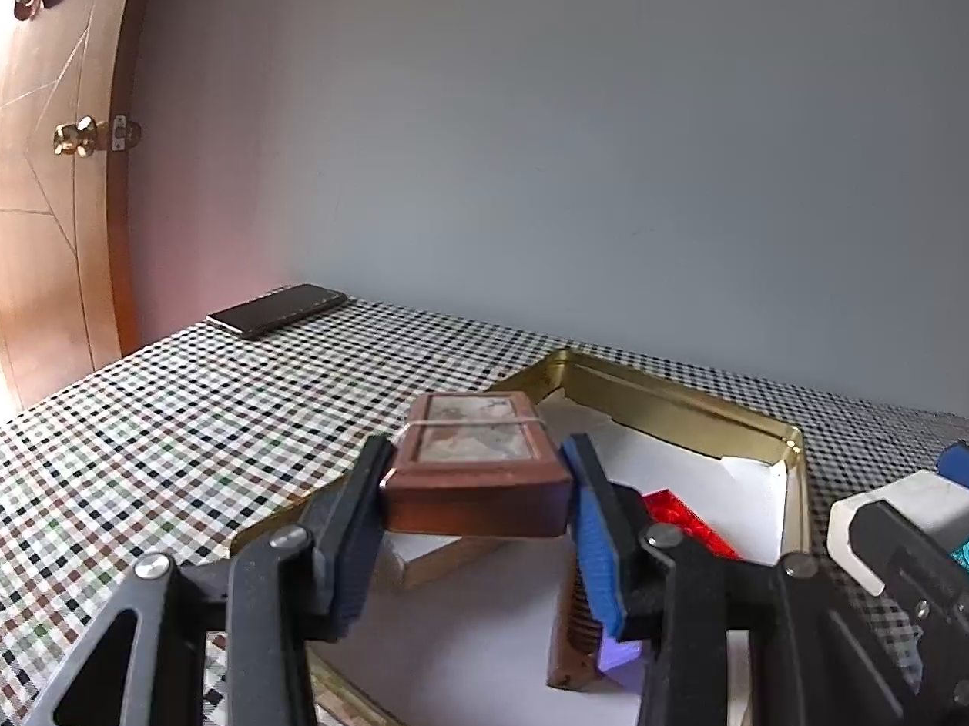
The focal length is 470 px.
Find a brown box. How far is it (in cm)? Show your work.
Position in the image: (474, 466)
Edge pixels: (393, 464), (562, 464)
Size in the image = 562 - 393 = 169 px
Actual size: about 3.8 cm
Depth = focal length * actual size / size in the image = 470 * 3.8 / 169 = 10.6 cm
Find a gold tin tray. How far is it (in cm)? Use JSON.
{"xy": [689, 418], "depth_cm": 30.6}
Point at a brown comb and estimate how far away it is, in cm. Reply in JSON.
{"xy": [577, 633], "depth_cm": 15.0}
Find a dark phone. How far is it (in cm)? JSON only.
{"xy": [282, 306], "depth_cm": 47.8}
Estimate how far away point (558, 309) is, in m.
0.526
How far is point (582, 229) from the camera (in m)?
0.493
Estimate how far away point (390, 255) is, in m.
0.562
